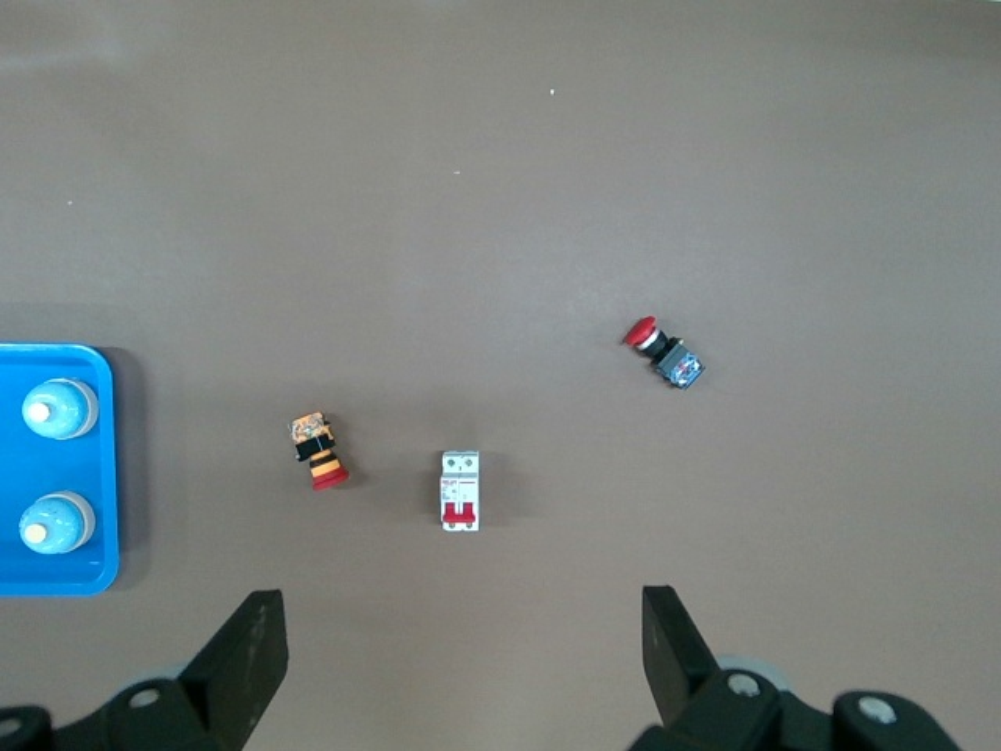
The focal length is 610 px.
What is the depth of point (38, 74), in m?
0.617
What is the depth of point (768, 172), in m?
0.623
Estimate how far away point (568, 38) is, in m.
0.614
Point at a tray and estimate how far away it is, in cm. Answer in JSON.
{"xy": [39, 465], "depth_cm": 64.4}
